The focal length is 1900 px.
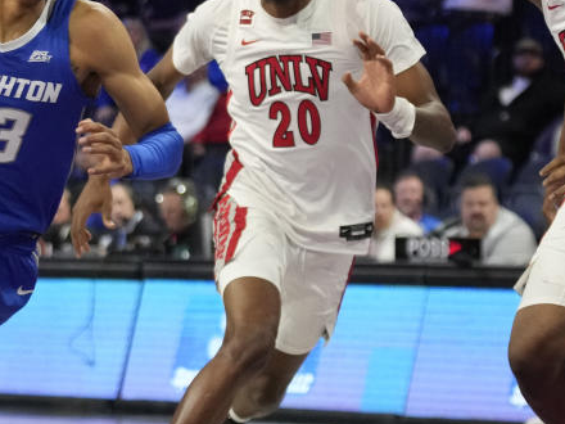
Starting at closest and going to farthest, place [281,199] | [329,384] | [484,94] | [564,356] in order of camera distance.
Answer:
[564,356], [281,199], [329,384], [484,94]

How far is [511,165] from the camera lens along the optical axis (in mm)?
14772

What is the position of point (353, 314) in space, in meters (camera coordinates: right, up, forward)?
(0.47, -0.68, 12.57)

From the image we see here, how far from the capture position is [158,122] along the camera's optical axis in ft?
20.3

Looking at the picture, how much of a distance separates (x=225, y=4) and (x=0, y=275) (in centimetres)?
171

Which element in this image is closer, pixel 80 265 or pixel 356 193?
pixel 356 193

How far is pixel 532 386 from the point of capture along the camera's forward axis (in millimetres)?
5680

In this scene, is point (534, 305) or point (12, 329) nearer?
point (534, 305)

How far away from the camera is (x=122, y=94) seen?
6136 mm

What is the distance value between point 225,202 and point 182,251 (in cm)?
691

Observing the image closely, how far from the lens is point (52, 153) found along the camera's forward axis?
610 cm

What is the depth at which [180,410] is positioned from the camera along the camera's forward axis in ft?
19.6

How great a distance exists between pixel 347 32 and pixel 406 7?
360 inches

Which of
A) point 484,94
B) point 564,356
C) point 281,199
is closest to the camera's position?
point 564,356

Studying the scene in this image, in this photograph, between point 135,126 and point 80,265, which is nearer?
point 135,126

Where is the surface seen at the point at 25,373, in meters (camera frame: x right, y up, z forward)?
(-1.91, -1.19, 14.01)

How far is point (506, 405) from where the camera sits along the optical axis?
39.0 feet

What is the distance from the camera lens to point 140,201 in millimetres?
15478

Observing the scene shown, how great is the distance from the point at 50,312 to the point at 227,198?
7.17 meters

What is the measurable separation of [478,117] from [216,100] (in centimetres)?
233

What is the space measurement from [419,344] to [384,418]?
54 cm

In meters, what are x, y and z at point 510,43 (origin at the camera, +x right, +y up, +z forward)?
(1.86, 1.37, 15.47)

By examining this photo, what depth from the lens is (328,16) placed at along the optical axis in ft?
23.1
